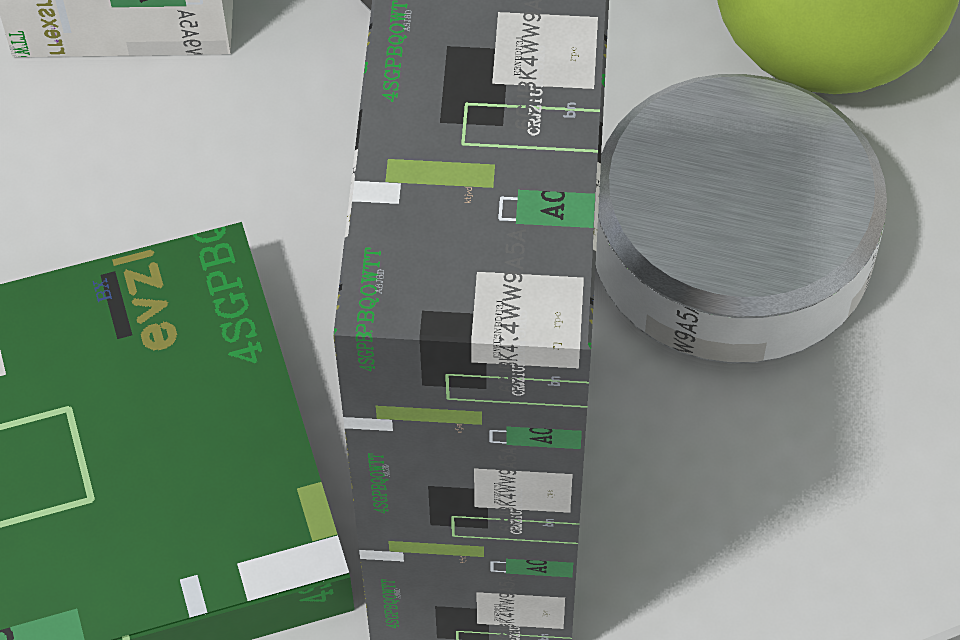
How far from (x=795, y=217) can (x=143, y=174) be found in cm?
20.2

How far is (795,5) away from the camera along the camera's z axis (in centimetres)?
69.3

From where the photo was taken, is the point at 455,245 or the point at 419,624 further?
the point at 419,624

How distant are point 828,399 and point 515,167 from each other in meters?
0.20

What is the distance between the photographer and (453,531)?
0.58 metres

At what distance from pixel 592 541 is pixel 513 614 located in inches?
1.88

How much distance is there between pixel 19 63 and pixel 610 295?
0.21m

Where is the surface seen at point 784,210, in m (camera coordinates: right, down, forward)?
(0.088, -0.032, 0.678)

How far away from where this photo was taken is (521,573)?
0.60 m

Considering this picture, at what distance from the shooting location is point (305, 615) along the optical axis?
647 mm

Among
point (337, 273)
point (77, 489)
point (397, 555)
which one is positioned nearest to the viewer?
point (397, 555)

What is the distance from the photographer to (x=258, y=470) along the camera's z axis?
650mm

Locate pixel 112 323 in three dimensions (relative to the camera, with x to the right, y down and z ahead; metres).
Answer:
(-0.105, 0.001, 0.674)

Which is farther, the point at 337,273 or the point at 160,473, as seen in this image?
the point at 337,273

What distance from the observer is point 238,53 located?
752 millimetres

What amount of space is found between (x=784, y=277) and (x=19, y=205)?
23.6 centimetres

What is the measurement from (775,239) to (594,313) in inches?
2.43

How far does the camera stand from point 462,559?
597 millimetres

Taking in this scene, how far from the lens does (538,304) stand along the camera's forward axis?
506 millimetres

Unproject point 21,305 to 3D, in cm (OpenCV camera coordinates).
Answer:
(-13.2, -0.4, 67.8)

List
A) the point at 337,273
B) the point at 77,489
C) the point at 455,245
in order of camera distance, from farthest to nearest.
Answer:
the point at 337,273 → the point at 77,489 → the point at 455,245

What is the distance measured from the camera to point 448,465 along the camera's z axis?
553mm

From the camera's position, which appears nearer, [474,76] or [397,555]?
[474,76]
